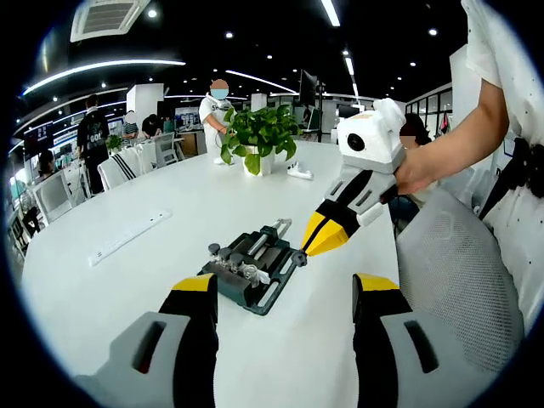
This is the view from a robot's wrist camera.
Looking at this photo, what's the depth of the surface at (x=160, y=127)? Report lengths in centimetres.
290.9cm.
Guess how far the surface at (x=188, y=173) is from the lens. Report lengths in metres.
0.801m.
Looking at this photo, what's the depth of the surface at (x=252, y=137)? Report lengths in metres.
0.652m.
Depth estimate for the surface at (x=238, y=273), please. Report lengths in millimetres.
235mm.
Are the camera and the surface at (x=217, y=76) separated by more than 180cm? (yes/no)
Yes.
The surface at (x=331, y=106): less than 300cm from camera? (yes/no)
No.
